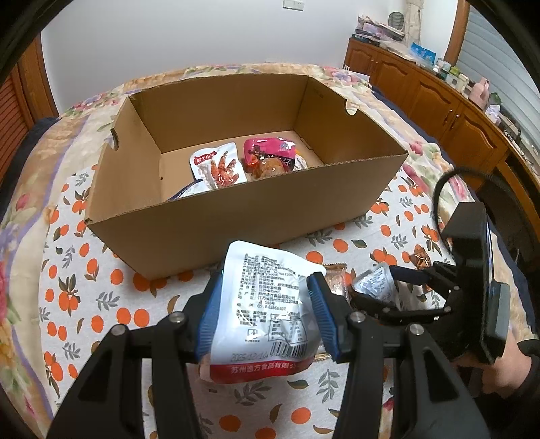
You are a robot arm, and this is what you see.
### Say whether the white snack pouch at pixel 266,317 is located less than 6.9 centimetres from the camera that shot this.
No

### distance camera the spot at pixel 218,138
The depth is 34.6 centimetres.

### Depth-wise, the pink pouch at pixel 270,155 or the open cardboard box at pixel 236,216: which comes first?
That would be the open cardboard box.

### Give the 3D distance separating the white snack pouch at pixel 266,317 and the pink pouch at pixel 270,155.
roughly 24.7 centimetres

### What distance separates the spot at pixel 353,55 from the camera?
Maybe 129.6 centimetres.

